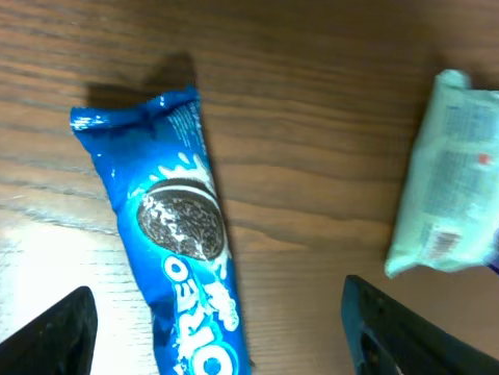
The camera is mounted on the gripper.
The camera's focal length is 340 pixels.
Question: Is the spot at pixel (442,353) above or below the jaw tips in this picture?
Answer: Below

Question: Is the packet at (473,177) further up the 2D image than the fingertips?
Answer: Yes

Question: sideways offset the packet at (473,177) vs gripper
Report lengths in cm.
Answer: Right: 15.2 centimeters

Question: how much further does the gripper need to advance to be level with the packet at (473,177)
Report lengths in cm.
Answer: 10.8 centimeters

